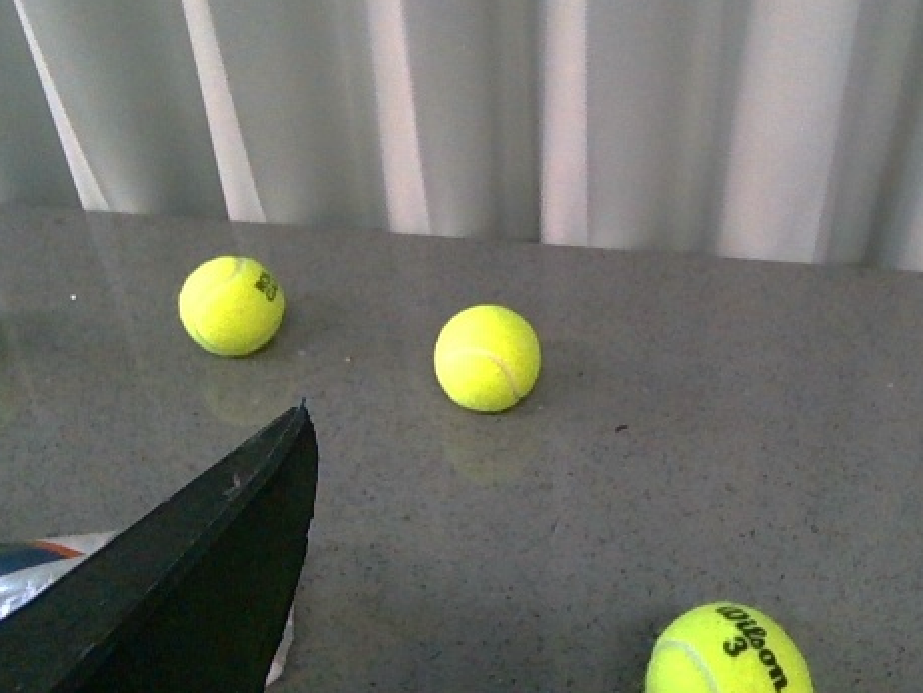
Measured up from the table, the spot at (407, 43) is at 6.9 inches.
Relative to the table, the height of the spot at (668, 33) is 7.3 inches.
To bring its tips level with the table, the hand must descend 11.2 inches.
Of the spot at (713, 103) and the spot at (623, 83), the spot at (623, 83) is higher.
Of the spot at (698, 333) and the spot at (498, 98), the spot at (698, 333) is lower.
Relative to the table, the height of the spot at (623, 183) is 2.3 inches.
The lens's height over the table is 13.9 inches.
